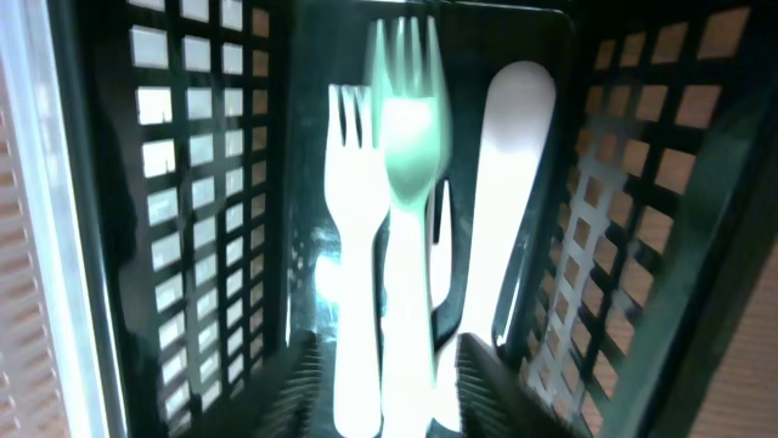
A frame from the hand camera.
how far forward must the claw go to be level with the black basket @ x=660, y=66
In centimetres, please. Use a full sentence. To be level with the black basket, the gripper must still advance 2.4 centimetres.
how far forward must the claw go to be level with the white plastic utensil @ x=409, y=84
In centimetres, please. Use a full sentence. To be level with the white plastic utensil @ x=409, y=84, the gripper must still advance 7.6 centimetres.
how far forward must the claw go to be level with the white fork @ x=355, y=175
In centimetres, please. Use a full sentence. To be level with the white fork @ x=355, y=175, the gripper must still advance 7.2 centimetres.
In the gripper's own coordinates, how far up or down is the white fork @ x=355, y=175 from its approach axis? In centimetres, please. Use a full sentence. In the gripper's frame, the white fork @ x=355, y=175 sits relative to its pointing line, up or down, at 2.3 centimetres up.
Before grasping the white fork @ x=355, y=175, does the gripper need to go left? Yep.
Determine the vertical component, in the gripper camera image, of the black basket's offset from the gripper's pointing line. In centimetres, please. Use a full sentence. According to the wrist camera, the black basket sits relative to the claw's center line at 6.5 centimetres up.
